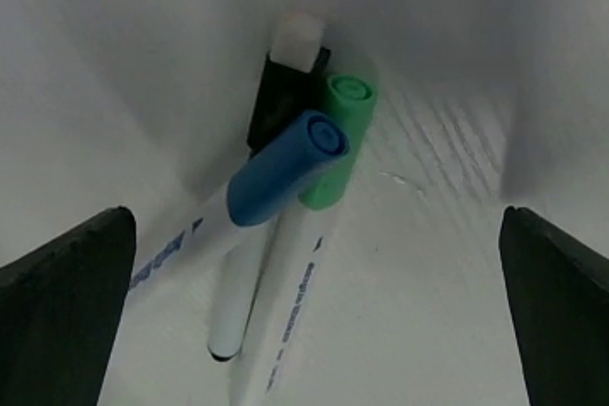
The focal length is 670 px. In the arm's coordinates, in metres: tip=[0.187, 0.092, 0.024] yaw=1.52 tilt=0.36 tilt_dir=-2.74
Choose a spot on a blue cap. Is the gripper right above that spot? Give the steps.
Blue cap: at (288, 165)
Spot straight below the gripper: (330, 209)
Error right in the picture ~ -0.006 m
Error up in the picture ~ 0.020 m
Picture right, in the arm's axes = (cos(yaw), sin(yaw)) = (cos(1.52), sin(1.52)) = (0.051, 0.999)
Picture up, in the arm's axes = (-sin(yaw), cos(yaw)) = (-0.999, 0.051)
Move = error right * picture right + error up * picture up = -0.006 * (0.051, 0.999) + 0.020 * (-0.999, 0.051) = (-0.020, -0.005) m
Target = tip + move = (0.187, 0.092) + (-0.020, -0.005) = (0.167, 0.087) m
Distance to move = sqrt((-0.020)**2 + (-0.005)**2) = 0.021 m
Lined up (within 0.02 m)? 0.021 >= 0.02, so no
